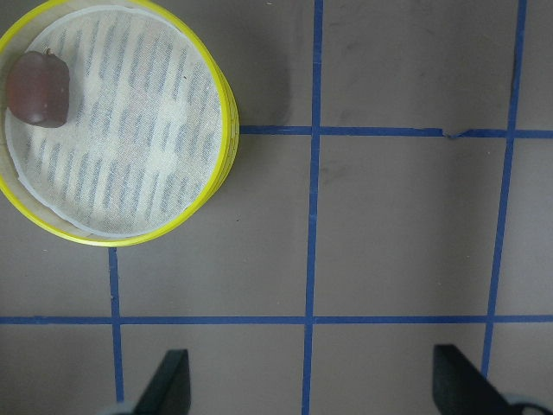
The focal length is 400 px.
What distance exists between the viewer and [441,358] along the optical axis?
138 mm

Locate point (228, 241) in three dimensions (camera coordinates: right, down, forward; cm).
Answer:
(-6.6, 4.5, 49.2)

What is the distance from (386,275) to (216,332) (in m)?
0.229

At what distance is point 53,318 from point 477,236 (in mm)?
544

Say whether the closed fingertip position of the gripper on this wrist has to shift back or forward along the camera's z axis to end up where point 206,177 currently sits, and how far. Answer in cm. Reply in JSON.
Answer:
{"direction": "forward", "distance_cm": 22.7}

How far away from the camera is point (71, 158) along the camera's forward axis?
1.264 ft

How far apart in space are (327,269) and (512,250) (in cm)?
23.9

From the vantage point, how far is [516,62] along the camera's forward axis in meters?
0.468

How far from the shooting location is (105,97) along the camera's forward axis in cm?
37.8

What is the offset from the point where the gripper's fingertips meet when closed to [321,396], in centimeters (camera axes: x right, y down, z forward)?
(4.3, 19.6, 37.3)

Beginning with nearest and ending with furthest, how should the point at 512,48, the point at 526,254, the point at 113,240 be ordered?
the point at 113,240
the point at 512,48
the point at 526,254

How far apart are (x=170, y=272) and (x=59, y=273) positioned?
13.6cm

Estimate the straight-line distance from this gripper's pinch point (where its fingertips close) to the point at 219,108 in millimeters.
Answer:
272

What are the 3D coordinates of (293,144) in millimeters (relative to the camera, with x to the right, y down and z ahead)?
(14, -71, 475)

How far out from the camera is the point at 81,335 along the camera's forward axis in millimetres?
506

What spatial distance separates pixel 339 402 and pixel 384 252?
0.215 meters

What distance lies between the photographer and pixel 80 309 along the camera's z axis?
500 mm

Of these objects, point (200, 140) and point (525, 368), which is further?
point (525, 368)

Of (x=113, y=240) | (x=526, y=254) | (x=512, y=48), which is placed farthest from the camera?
(x=526, y=254)

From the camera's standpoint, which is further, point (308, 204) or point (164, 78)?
point (308, 204)

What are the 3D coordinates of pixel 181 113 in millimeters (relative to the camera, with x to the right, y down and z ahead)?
(-96, -87, 380)

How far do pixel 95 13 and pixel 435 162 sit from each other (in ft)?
1.296

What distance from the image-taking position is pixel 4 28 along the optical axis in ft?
1.454

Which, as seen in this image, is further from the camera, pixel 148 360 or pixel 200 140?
pixel 148 360

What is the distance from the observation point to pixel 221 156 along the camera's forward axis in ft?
1.150

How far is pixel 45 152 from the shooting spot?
0.383 metres

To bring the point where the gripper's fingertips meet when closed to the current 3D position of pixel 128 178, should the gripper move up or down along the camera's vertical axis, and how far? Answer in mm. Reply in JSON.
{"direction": "up", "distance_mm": 86}
